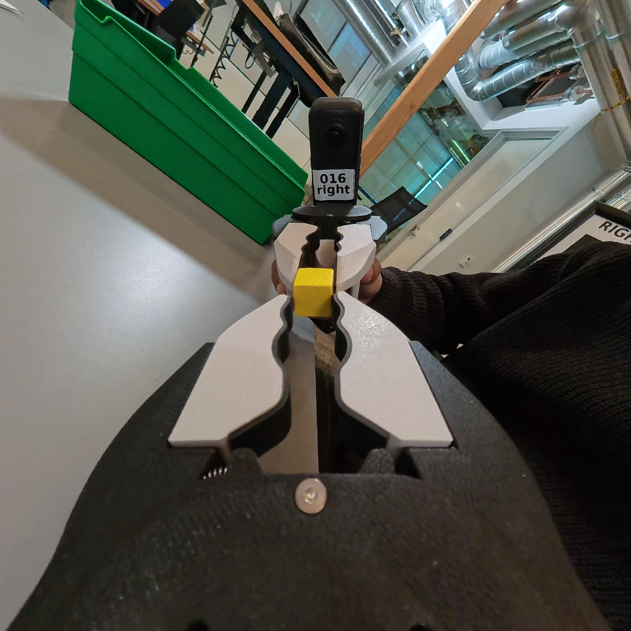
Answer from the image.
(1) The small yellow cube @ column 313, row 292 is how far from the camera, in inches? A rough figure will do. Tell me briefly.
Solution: About 5 inches.
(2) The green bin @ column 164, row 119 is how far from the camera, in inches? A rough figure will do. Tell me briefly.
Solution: About 12 inches.
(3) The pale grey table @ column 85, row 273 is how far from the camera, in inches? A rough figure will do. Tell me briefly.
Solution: About 7 inches.
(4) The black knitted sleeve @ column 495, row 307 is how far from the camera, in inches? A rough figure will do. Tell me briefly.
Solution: About 15 inches.
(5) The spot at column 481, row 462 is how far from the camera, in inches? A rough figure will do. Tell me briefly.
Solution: About 2 inches.
